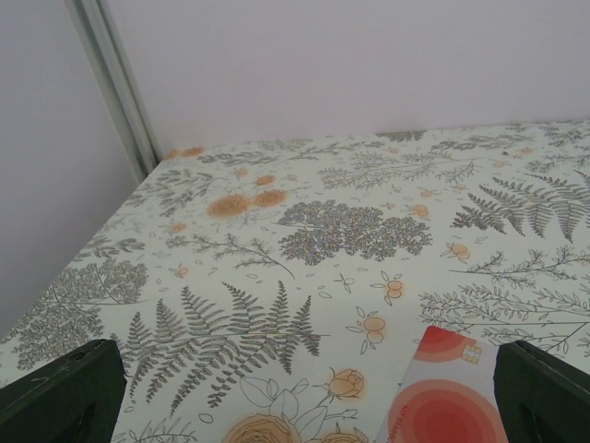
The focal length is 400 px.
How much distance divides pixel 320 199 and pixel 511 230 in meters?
0.162

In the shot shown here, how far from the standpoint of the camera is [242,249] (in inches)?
12.93

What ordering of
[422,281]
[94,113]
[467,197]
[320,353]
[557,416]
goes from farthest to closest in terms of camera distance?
[94,113] > [467,197] > [422,281] > [320,353] > [557,416]

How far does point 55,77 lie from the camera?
39.0cm

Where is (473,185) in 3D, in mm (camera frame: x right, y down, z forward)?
(161, -32, 357)

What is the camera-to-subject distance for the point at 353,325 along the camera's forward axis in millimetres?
247

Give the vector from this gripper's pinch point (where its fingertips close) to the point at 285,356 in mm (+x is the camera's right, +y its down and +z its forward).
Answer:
(-9, 46, 141)

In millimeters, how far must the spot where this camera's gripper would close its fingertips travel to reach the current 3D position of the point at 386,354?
146

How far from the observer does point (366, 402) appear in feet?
0.672

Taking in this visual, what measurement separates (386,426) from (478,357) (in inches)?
2.59

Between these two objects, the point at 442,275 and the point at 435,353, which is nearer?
the point at 435,353

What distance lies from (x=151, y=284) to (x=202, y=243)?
2.19 inches

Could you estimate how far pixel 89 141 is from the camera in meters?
0.433

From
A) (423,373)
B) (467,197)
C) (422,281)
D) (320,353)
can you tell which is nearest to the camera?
(423,373)

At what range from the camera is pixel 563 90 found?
1.391 feet

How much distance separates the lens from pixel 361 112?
0.470m

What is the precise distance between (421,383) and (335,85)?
0.346m

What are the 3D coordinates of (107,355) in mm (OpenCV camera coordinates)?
(-43, 30, 91)

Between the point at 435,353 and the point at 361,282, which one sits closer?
the point at 435,353

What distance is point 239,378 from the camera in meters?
0.228

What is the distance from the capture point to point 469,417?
19.1cm

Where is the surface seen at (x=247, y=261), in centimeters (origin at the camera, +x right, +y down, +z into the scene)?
(-3.7, 3.1, 31.4)

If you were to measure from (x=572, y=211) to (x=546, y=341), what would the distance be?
0.460ft

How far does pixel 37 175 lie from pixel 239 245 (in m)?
0.201

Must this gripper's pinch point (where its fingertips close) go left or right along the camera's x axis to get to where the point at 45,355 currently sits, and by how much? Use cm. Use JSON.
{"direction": "left", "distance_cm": 16.8}

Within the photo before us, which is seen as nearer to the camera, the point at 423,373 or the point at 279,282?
the point at 423,373

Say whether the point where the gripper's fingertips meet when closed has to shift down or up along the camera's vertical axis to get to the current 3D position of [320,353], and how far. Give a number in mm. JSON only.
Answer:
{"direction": "down", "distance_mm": 43}
